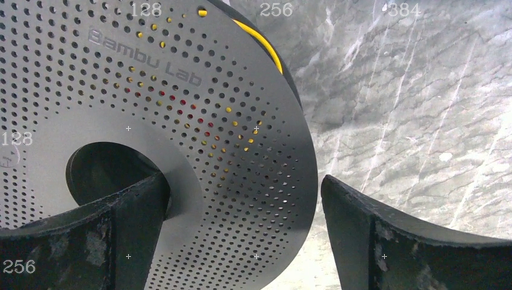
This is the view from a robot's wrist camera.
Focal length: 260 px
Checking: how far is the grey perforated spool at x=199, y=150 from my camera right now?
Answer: Around 11.8 centimetres.
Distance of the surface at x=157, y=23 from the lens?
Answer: 9.5 centimetres from the camera.
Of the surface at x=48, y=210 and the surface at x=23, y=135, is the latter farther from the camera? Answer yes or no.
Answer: No.
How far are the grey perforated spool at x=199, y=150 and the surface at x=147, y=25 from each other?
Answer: Roughly 5.4 centimetres.
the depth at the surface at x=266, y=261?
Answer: Maybe 14.6 centimetres.
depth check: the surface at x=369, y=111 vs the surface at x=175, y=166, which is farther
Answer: The farther one is the surface at x=369, y=111.
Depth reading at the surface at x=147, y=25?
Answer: Estimated at 9.5 centimetres.
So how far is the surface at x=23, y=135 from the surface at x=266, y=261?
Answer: Somewhere around 13.7 centimetres.
